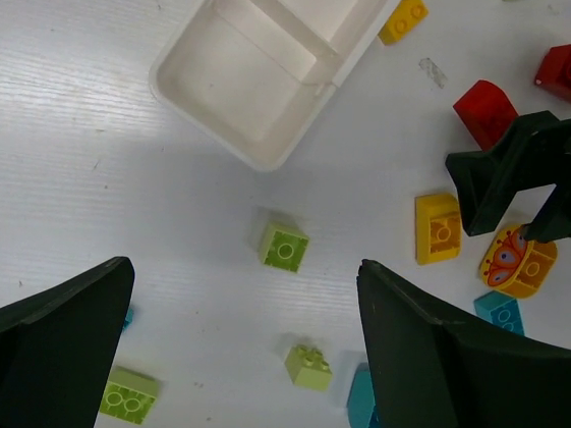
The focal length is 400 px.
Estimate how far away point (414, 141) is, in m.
0.339
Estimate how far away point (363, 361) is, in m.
0.392
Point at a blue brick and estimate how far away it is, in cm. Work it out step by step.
Pixel: (495, 308)
Endpoints: (476, 300), (520, 318)
Size in pixels = sqrt((520 - 476)^2 + (318 - 300)^2) = 48 px
Actual size ≈ 4.5 cm
Depth = focal length * actual size / size in pixels = 400 * 4.5 / 48 = 37.5 cm
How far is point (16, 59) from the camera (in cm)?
26.8
